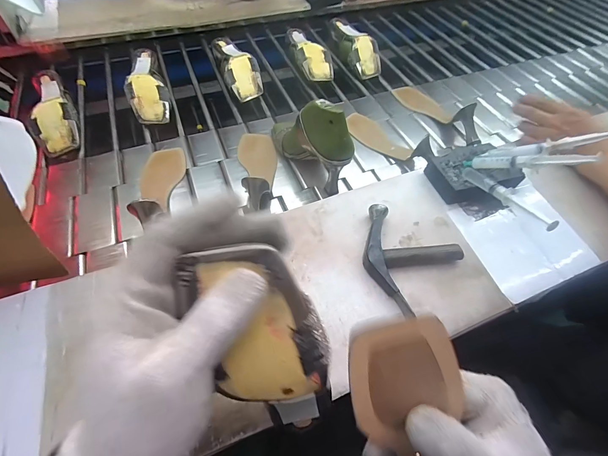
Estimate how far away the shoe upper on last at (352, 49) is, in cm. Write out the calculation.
Endpoints: (338, 18), (363, 80)
True size ≈ 17.6 cm
Apparent size = √((363 − 338)² + (80 − 18)²) = 67 px
Focal length ≈ 310 px
Depth = focal length × true size / apparent size = 310 × 17.6 / 67 = 81.4 cm
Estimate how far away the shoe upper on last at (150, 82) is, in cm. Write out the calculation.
Endpoints: (135, 50), (162, 124)
True size ≈ 17.1 cm
Apparent size = √((162 − 135)² + (124 − 50)²) = 79 px
Depth = focal length × true size / apparent size = 310 × 17.1 / 79 = 67.1 cm
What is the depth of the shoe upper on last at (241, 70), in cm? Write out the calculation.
Endpoints: (224, 37), (250, 100)
True size ≈ 16.3 cm
Apparent size = √((250 − 224)² + (100 − 37)²) = 68 px
Depth = focal length × true size / apparent size = 310 × 16.3 / 68 = 74.3 cm
